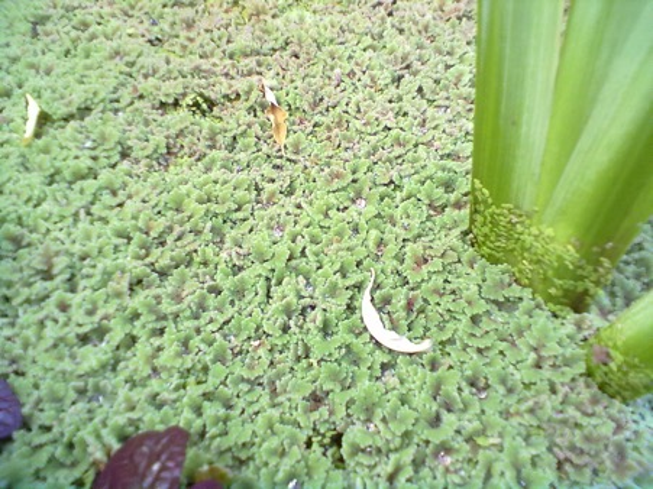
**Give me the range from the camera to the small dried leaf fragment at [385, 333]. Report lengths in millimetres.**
340 millimeters

